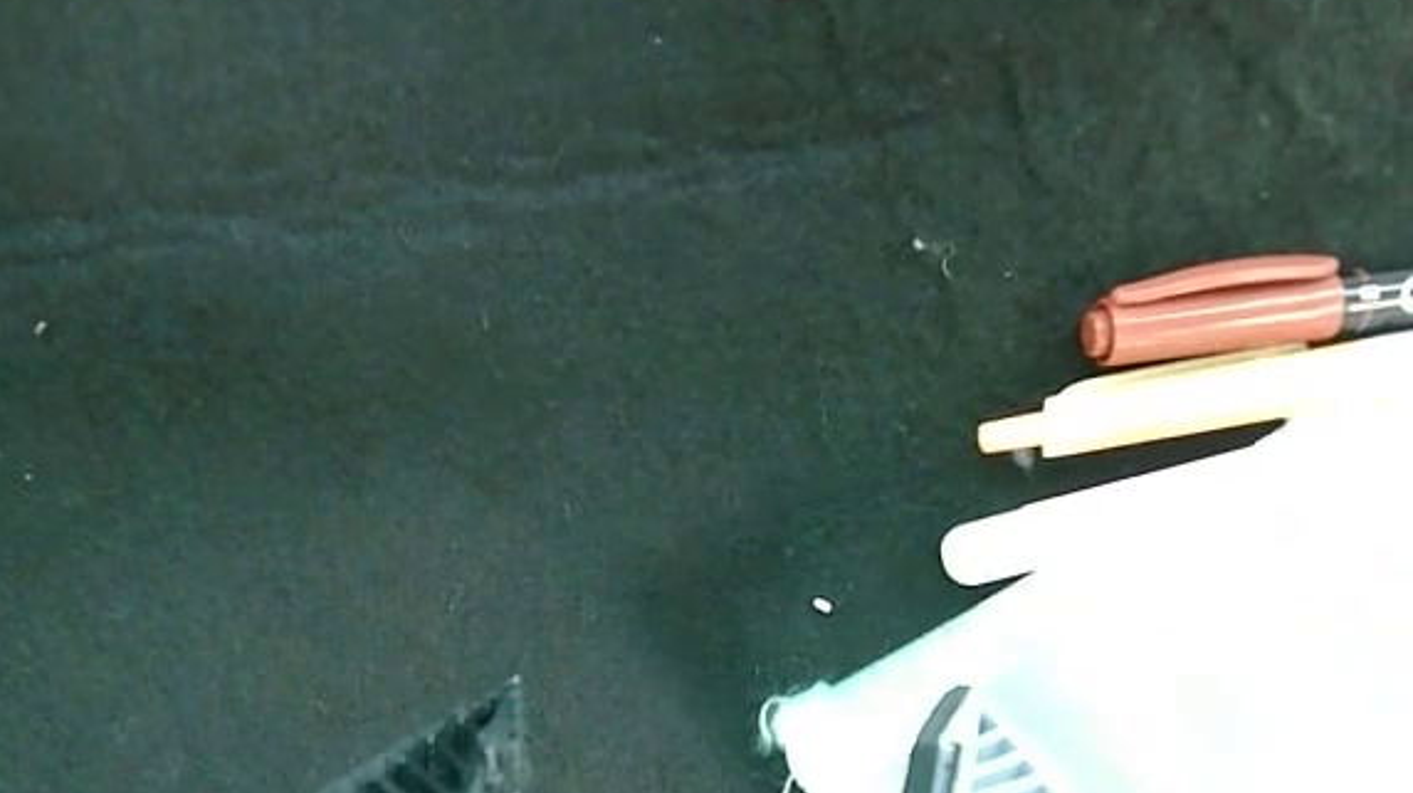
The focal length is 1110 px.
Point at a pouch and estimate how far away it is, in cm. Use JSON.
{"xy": [1216, 680], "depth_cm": 16.5}
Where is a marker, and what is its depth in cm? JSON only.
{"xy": [1216, 310], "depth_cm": 19.2}
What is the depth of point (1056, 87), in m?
0.20
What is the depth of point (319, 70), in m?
0.21
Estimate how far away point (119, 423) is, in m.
0.22
